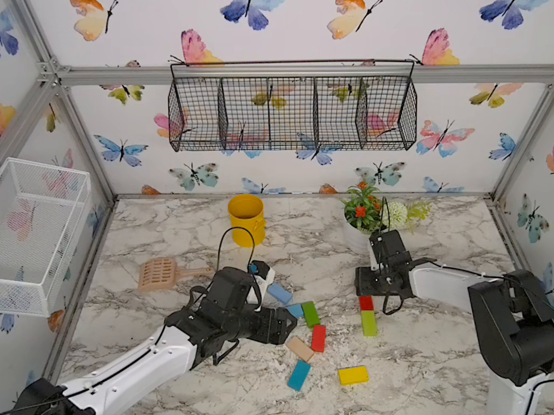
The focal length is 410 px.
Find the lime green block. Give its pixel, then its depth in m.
(369, 316), 0.976 m
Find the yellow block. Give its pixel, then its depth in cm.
(347, 376), 88.3 cm
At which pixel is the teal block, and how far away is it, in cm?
(298, 376), 89.0 cm
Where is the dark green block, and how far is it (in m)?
(311, 318), 0.976 m
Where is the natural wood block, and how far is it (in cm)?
(302, 350), 92.4 cm
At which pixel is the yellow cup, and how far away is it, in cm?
(248, 216), 104.0 cm
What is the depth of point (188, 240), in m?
1.139
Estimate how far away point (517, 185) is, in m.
1.209
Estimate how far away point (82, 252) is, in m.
1.150
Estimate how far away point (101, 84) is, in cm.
99.7
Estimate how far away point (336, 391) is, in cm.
86.9
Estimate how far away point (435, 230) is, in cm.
115.6
